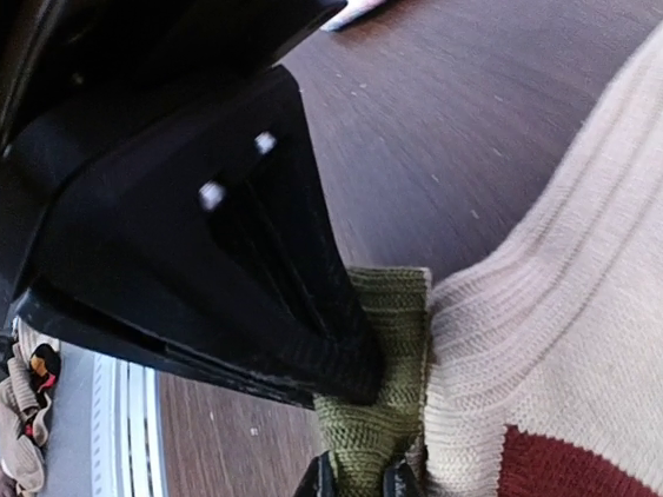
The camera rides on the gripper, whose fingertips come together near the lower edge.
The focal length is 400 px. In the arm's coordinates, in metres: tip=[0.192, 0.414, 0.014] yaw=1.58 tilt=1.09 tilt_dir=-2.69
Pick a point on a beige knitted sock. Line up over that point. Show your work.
Beige knitted sock: at (576, 405)
Going straight down, the gripper lands at: (359, 472)
Error right in the picture ≈ 0.054 m
Error up in the picture ≈ 0.011 m
Picture right, in the arm's axes = (cos(yaw), sin(yaw)) = (cos(1.58), sin(1.58)) = (-0.009, 1.000)
Picture up, in the arm's axes = (-sin(yaw), cos(yaw)) = (-1.000, -0.009)
Move = error right · picture right + error up · picture up = 0.054 · (-0.009, 1.000) + 0.011 · (-1.000, -0.009) = (-0.011, 0.054) m
Target = tip + move = (0.192, 0.414) + (-0.011, 0.054) = (0.181, 0.468) m
Distance to move = √((-0.011)² + 0.054²) = 0.055 m
Already lined up (within 0.02 m)? 0.055 ≥ 0.02, so no
